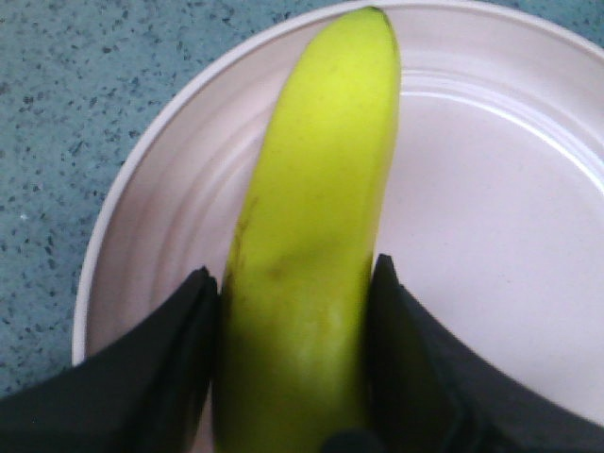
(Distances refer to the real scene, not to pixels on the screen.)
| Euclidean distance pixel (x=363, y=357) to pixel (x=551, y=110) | 4.2 inches |
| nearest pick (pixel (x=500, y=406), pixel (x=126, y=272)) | pixel (x=500, y=406) |
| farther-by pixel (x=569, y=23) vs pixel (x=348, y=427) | 3.2 inches |
